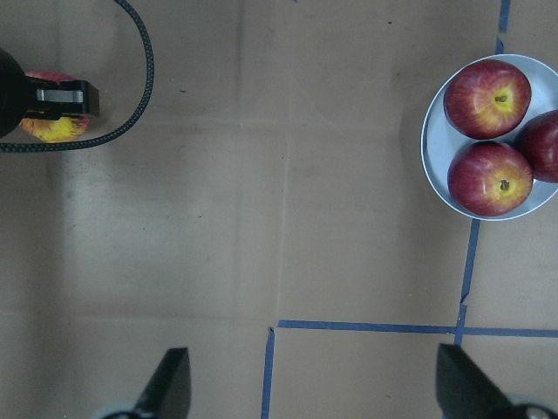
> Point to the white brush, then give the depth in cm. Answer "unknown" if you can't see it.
unknown
